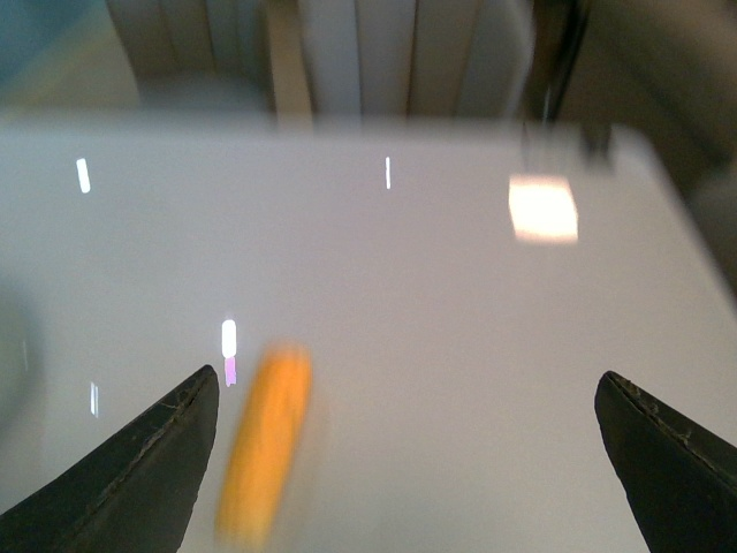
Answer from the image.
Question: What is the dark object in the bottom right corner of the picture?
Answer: It is one of the gripper's fingers, black with a ridged surface.

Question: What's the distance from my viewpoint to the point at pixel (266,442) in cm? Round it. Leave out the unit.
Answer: 34

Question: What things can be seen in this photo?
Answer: A blurry orange elongated object on a pale surface, two dark ridged gripper fingers, and a blurred background are in view.

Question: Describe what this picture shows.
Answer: A gripper with two dark ridged fingers is over a pale, shiny tabletop with light reflections and a blurry orange object, with a blurred background behind.

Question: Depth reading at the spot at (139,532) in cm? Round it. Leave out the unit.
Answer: 7

